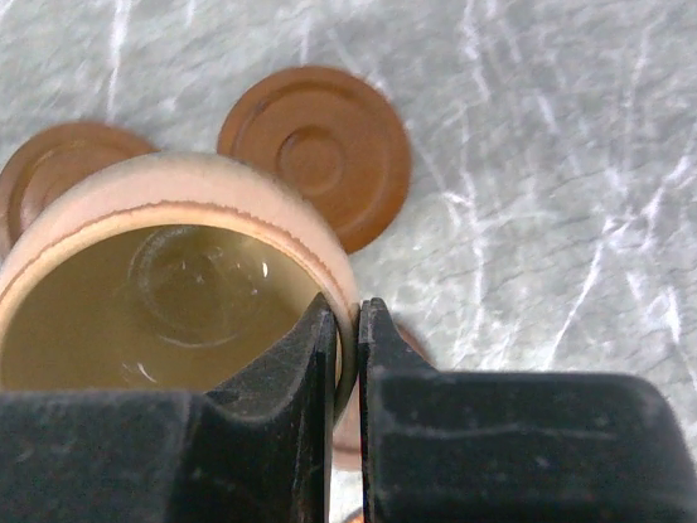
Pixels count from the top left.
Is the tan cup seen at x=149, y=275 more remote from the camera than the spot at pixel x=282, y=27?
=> No
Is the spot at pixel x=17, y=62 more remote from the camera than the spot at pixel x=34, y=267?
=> Yes
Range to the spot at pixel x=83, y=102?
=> It's about 295 mm away.
